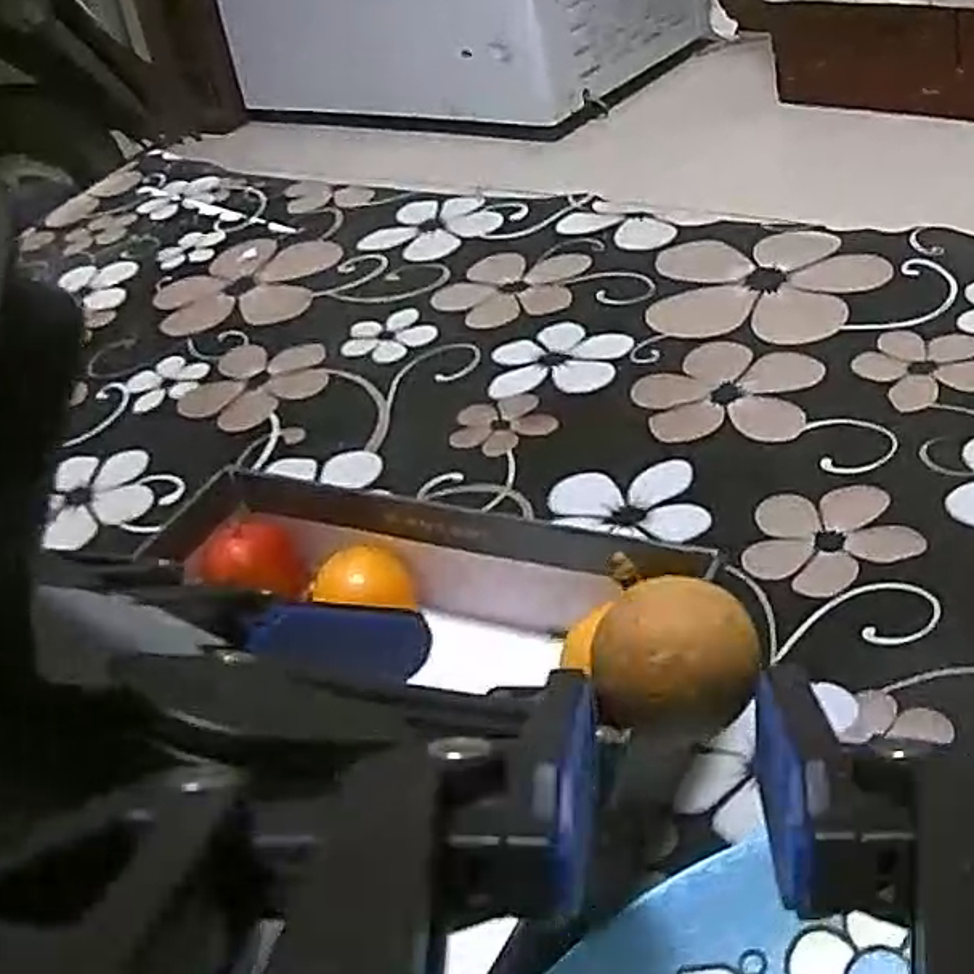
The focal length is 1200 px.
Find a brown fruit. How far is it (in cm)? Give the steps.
Position in the image: (677, 655)
Edge pixels: (590, 647), (762, 660)
Apparent size = √((762 - 590)² + (660 - 647)²) = 172 px
Actual size ≈ 2.1 cm
Depth = focal length · actual size / apparent size = 1200 · 2.1 / 172 = 14.7 cm
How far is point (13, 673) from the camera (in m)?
0.156
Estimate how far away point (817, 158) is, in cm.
176.1
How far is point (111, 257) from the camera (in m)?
0.653
